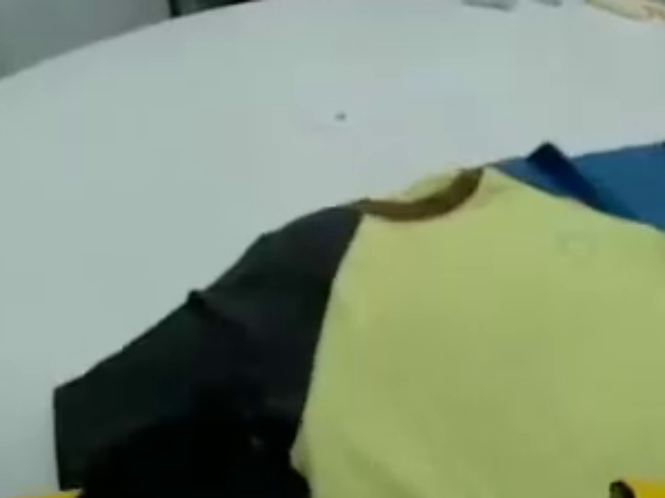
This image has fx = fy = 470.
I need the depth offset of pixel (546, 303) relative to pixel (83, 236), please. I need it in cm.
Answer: -6.4
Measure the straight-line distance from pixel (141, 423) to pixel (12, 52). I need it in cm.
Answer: 252.4
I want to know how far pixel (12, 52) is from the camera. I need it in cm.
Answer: 186.7
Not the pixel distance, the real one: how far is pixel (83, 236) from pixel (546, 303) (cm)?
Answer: 35.1
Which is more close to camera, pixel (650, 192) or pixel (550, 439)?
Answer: pixel (550, 439)
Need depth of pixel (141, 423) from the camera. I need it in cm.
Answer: 21.8
